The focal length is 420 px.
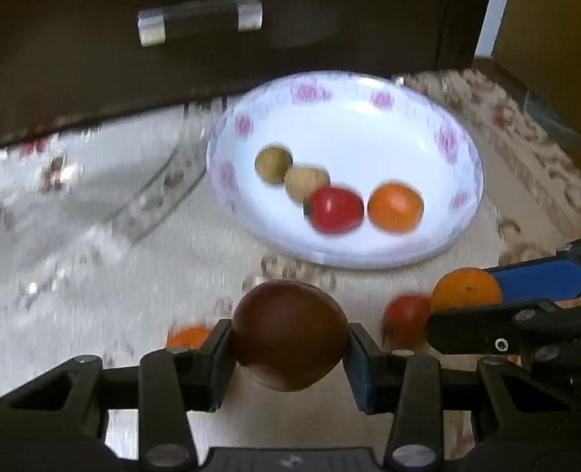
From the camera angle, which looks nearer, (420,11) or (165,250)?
(165,250)

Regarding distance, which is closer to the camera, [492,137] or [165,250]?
[165,250]

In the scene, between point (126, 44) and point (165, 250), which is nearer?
point (165, 250)

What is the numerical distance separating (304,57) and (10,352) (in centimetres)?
30.6

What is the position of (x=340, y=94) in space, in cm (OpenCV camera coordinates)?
(3.9, -11.2, 31.7)

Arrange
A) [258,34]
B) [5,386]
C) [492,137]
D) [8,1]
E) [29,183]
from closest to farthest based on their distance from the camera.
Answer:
[5,386]
[8,1]
[29,183]
[258,34]
[492,137]

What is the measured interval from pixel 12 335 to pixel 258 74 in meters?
0.267

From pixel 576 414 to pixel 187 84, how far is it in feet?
1.076

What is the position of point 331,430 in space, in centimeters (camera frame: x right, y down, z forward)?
(2.0, 9.4, 18.7)

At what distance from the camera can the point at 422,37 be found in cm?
34.2

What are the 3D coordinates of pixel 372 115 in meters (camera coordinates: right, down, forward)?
(0.064, -0.094, 0.313)

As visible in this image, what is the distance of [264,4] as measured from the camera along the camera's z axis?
0.925 feet

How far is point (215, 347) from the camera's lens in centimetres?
11.9

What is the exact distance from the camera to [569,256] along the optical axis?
0.155m

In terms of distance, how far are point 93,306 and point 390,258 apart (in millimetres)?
167

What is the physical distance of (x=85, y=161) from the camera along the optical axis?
287mm

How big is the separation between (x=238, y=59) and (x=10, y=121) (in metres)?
0.196

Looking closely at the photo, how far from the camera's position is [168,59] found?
0.961 ft

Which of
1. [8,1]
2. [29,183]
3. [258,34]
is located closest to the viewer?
[8,1]

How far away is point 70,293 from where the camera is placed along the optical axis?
8.80 inches

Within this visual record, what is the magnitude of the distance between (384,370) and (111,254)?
7.64 inches

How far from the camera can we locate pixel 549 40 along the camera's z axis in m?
0.678

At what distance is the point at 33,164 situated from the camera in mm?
281
